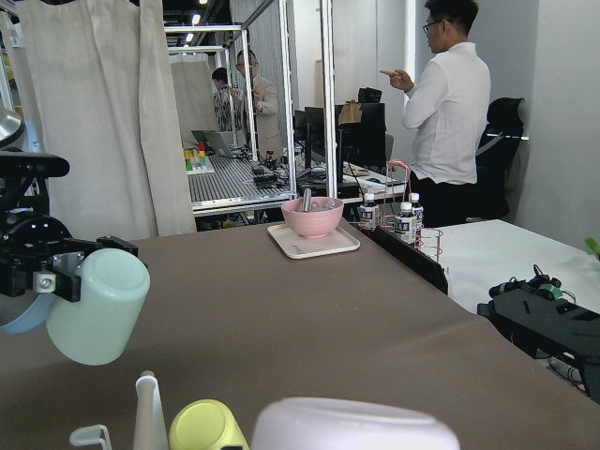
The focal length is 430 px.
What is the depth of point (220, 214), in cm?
215.7
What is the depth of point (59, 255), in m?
0.45
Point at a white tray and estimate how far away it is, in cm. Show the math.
Location: (298, 247)
Opposite edges: (275, 240), (359, 245)
Size in pixels = √((359 − 275)² + (245 − 240)²) = 84 px
True size ≈ 25.8 cm
Depth = focal length × true size ÷ size in pixels = 430 × 25.8 ÷ 84 = 132.1 cm
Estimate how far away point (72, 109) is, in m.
1.87
